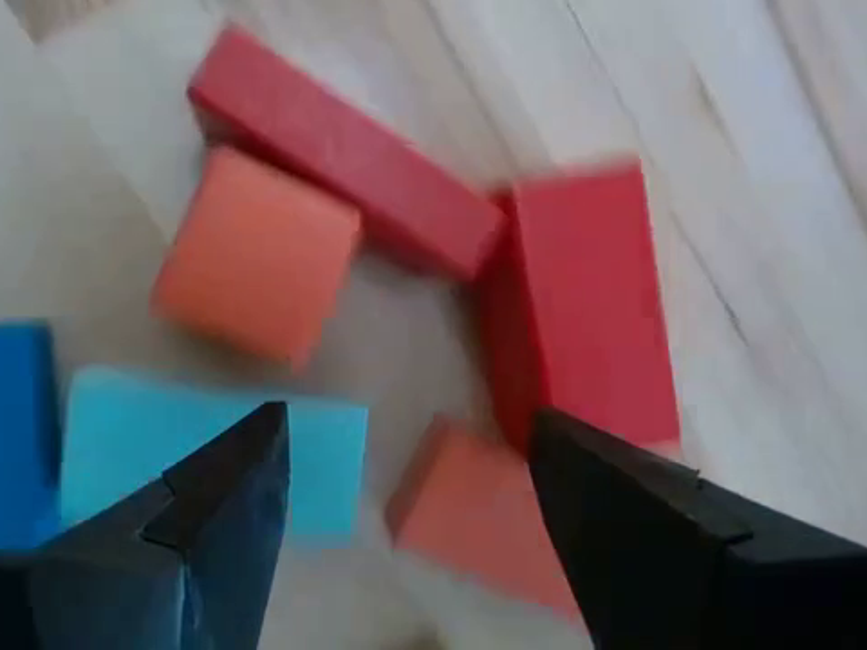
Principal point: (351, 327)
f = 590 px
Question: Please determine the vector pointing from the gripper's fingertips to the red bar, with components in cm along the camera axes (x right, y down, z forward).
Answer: -1.4, -4.9, -0.5

